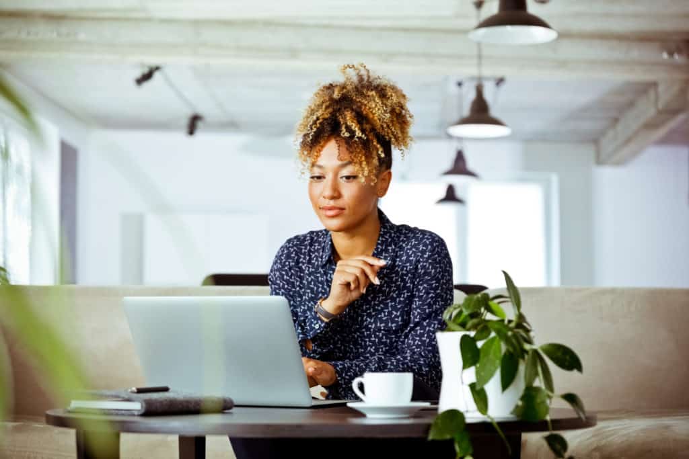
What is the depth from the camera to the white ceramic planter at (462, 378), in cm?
195.7
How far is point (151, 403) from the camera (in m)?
1.996
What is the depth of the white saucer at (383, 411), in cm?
199.4
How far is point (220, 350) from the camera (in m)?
2.146
